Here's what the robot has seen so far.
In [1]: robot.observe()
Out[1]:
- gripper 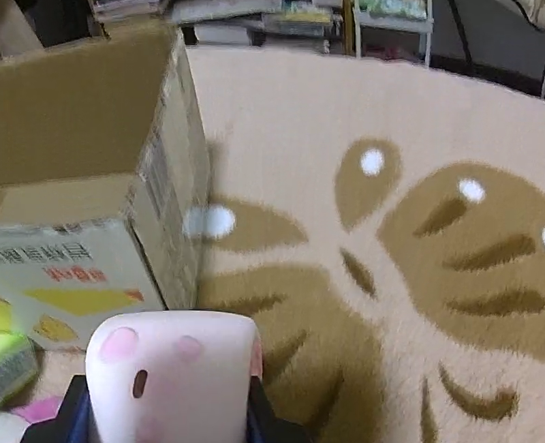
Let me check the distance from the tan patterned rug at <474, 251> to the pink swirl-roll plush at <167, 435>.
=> ~220 mm
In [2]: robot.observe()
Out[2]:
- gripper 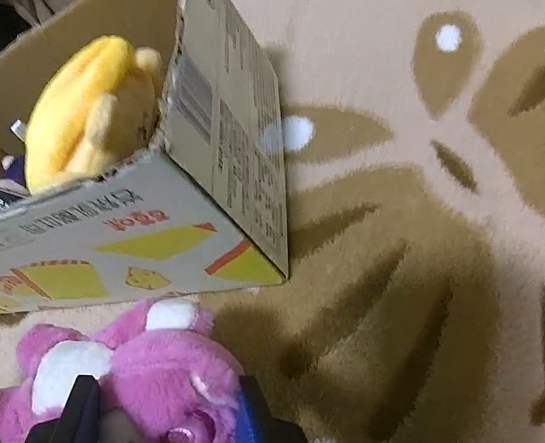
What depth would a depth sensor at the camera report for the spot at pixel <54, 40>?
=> 219 mm from the camera.
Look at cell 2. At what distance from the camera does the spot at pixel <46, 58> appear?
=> I'd say 231 mm.
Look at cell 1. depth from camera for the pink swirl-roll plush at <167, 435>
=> Its depth is about 88 mm.
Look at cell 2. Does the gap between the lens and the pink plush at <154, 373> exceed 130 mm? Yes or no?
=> No.
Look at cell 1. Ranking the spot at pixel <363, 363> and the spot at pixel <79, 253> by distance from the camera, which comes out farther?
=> I think the spot at pixel <363, 363>.
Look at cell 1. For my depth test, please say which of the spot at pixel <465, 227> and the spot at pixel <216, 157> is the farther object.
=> The spot at pixel <216, 157>.
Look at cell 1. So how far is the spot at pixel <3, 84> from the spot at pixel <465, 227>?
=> My estimate is 312 mm.
